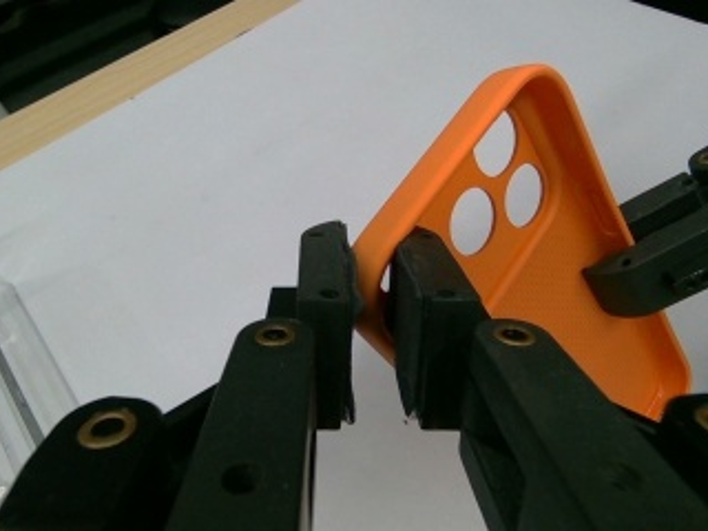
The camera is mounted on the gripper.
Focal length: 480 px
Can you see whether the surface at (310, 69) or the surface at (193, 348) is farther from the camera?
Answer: The surface at (310, 69) is the farther one.
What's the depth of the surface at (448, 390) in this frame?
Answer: Around 8.2 cm.
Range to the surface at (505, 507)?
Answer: It's 6.6 cm away.
